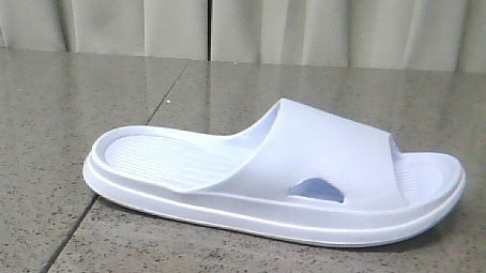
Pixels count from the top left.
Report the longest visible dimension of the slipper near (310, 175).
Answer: 22.9 centimeters
